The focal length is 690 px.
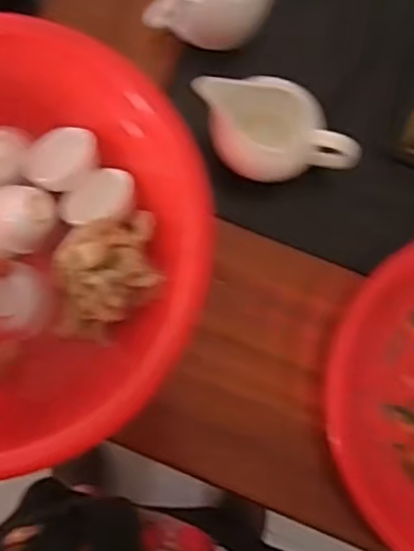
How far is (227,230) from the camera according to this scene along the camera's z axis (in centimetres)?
55.4

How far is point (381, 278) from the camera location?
1.712ft

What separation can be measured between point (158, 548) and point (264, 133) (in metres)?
0.300

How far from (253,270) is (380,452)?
0.516 ft

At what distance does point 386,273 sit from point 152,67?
25.1 centimetres

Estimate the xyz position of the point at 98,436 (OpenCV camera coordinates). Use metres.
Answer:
(-0.065, 0.096, 0.414)

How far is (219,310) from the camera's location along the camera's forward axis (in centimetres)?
54.7

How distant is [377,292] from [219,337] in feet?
0.396

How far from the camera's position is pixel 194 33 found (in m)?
0.552

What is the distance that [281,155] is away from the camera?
527 mm

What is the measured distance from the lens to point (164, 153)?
0.466 m

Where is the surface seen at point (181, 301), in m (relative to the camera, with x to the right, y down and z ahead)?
(-0.017, 0.016, 0.440)

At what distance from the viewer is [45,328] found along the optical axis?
0.510m

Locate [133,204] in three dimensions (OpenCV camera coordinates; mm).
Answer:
(-55, -53, 509)

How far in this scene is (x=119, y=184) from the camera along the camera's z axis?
20.15 inches

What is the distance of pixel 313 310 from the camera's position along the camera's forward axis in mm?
524

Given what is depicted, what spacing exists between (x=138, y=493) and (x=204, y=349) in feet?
2.166
